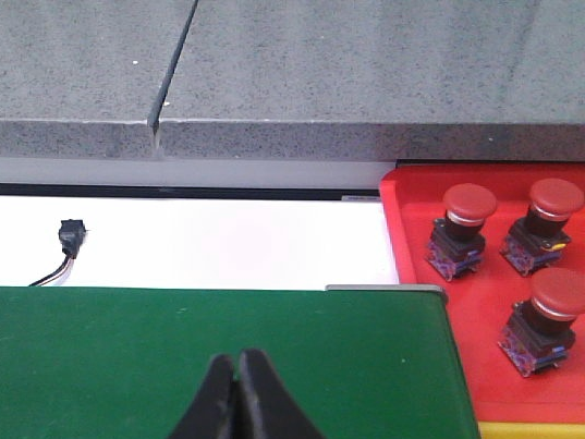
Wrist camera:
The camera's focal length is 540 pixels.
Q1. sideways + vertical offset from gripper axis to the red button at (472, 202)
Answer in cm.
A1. 17.2cm to the right, 3.7cm down

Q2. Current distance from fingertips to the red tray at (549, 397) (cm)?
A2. 34.1cm

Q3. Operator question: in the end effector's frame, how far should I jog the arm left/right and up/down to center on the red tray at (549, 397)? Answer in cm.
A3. 21.3cm to the right, 15.5cm down

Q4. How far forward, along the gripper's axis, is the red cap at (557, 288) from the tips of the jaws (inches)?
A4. 8.5in

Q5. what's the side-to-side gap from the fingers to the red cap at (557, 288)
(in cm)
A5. 20.0cm to the right

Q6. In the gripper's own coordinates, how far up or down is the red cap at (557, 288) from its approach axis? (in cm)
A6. 7.2cm down

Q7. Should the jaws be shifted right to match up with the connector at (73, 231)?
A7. Nope

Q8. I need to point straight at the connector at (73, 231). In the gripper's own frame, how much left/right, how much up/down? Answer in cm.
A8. 15.1cm to the left, 8.6cm down

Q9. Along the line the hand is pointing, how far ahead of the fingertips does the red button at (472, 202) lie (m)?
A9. 0.291m

